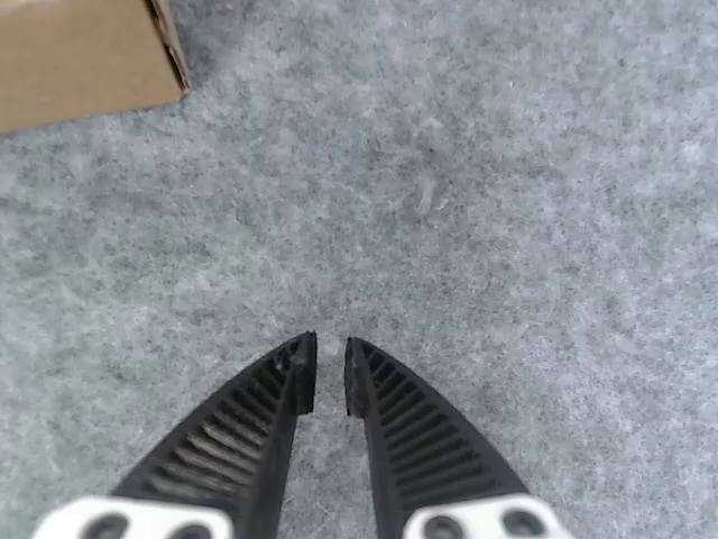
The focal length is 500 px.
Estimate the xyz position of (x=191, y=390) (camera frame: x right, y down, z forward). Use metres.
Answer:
(-0.066, 0.044, 0.189)

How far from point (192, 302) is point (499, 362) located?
12.2cm

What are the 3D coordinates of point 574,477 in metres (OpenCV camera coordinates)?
(0.082, 0.082, 0.202)

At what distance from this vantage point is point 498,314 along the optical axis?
0.203 metres

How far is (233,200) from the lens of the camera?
198 millimetres

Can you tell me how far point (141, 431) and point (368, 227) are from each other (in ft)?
0.372

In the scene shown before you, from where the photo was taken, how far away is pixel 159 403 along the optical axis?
18.7 centimetres

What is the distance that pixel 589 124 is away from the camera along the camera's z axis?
21.2 cm

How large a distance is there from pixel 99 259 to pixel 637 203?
21.5cm

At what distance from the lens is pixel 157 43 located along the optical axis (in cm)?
15.5

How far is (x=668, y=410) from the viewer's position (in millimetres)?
209

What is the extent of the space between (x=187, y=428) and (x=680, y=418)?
201 mm

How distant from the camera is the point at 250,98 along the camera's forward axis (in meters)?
0.198

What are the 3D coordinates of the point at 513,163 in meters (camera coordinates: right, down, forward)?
(0.061, -0.045, 0.212)

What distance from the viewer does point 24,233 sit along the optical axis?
184 millimetres

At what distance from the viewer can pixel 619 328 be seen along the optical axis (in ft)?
0.683

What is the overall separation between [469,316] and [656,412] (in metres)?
0.088

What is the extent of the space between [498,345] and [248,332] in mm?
98
